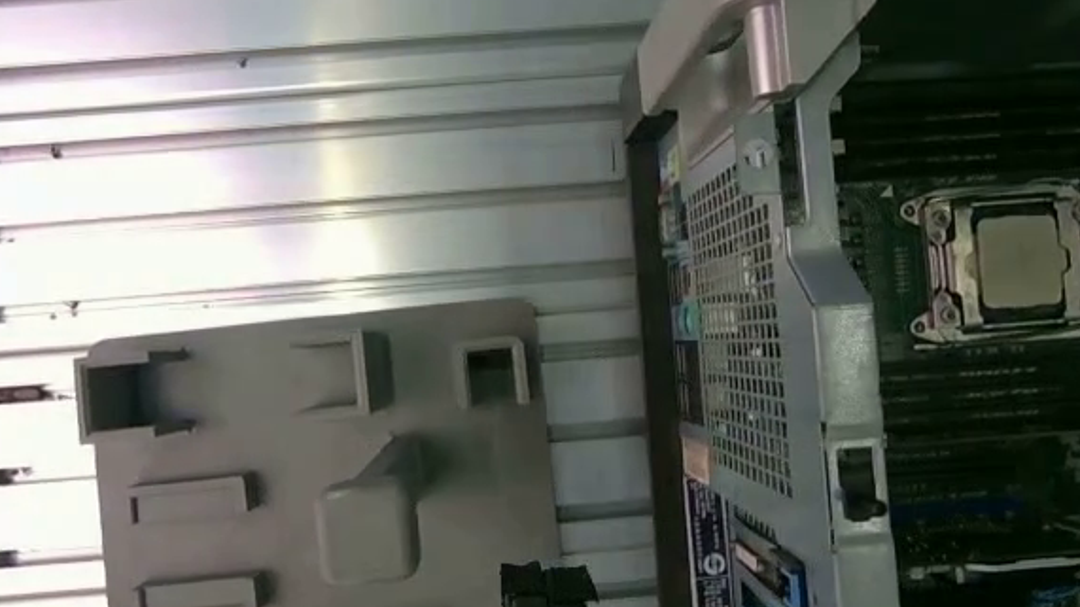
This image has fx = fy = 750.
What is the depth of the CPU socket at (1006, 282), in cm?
36.3
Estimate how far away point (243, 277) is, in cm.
36.9
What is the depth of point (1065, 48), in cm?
33.2
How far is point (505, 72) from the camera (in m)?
0.375
